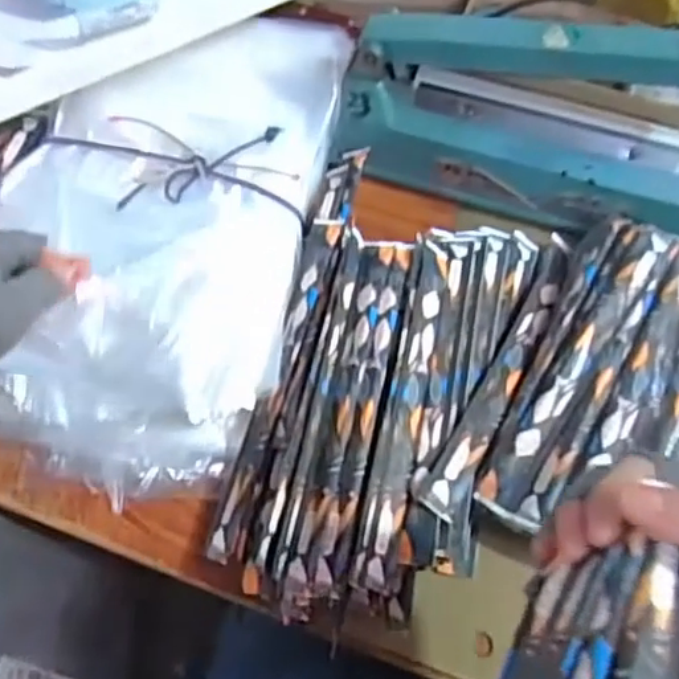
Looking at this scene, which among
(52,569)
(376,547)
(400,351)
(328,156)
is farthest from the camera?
(52,569)

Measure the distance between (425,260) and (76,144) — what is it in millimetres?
260

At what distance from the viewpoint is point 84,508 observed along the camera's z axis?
49.8 cm

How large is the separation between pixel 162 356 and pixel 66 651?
0.441 metres

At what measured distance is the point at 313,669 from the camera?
0.522 meters

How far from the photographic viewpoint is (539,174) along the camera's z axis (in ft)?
1.862

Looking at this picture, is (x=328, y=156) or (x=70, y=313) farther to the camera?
(x=328, y=156)

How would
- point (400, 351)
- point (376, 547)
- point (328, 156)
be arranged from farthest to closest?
point (328, 156) → point (400, 351) → point (376, 547)

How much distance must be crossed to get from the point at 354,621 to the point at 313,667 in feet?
0.241

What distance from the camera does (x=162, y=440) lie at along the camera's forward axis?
509 mm

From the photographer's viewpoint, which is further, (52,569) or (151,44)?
(52,569)

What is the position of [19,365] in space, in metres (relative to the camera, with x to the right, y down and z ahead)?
(-0.202, 0.016, 0.489)

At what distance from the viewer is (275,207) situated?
542mm

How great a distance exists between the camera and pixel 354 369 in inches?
19.26

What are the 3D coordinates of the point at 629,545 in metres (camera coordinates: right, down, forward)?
(0.112, 0.079, 0.293)

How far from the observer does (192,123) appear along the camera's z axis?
1.764 feet

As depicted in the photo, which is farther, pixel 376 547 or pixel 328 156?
pixel 328 156

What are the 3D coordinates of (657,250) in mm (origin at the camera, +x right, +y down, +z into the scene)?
(225, -63, 533)

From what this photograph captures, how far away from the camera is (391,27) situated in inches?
20.78

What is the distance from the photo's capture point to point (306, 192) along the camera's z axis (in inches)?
21.76

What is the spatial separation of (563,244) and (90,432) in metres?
0.366

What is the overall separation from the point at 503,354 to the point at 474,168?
0.147m

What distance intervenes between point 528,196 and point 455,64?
0.115 m
